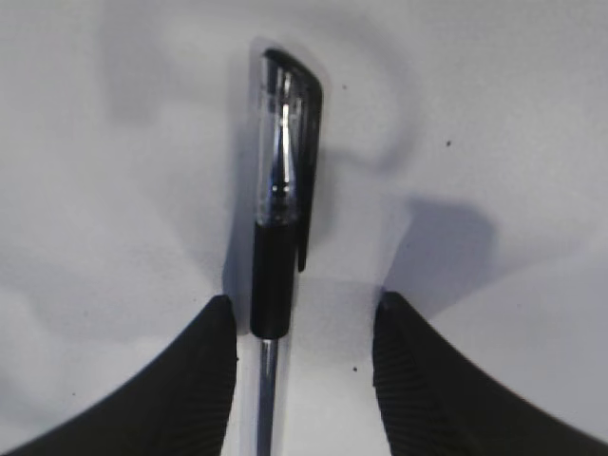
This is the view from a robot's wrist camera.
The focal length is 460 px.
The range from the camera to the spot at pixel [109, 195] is five inches.
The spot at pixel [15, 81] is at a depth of four inches.
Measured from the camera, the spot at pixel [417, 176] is four inches away.
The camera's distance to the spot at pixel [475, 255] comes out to five inches.
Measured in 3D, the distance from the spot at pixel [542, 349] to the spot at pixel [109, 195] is five inches.
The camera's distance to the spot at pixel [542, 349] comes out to five inches.
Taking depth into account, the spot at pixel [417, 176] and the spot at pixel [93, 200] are three inches apart.
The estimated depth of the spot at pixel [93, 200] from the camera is five inches.
